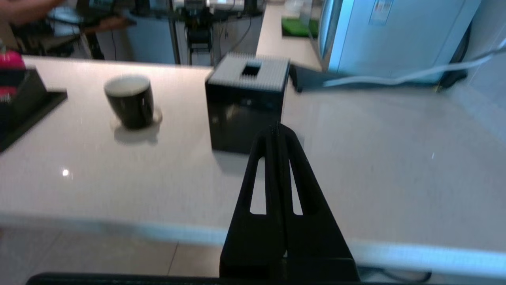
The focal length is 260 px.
<question>Next: overall length of the box.
A: 187 millimeters
B: 49 millimeters
C: 25 millimeters
D: 96 millimeters</question>
<answer>A</answer>
<question>Could you tell me whether the box would fit into a gap 60 millimeters wide?
A: No
B: Yes</question>
<answer>A</answer>
<question>distance from camera to the box?
A: 426 millimeters
B: 134 millimeters
C: 761 millimeters
D: 239 millimeters</question>
<answer>A</answer>
